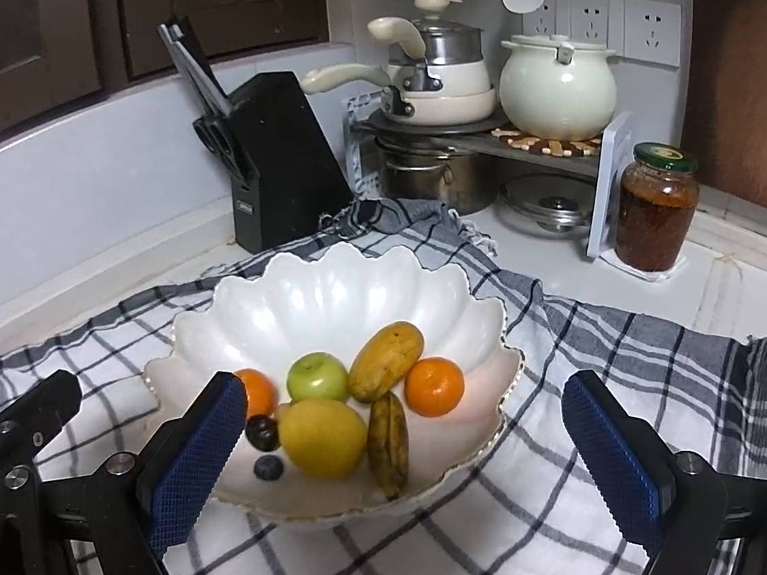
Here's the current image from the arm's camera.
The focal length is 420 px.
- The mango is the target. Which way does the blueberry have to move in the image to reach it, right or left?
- right
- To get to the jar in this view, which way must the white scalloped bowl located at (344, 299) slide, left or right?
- right
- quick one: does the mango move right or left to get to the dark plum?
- left
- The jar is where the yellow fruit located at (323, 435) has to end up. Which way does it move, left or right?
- right
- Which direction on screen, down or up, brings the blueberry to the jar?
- up
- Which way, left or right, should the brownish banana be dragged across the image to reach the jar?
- right
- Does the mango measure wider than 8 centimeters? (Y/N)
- N
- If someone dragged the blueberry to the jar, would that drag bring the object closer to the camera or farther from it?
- farther
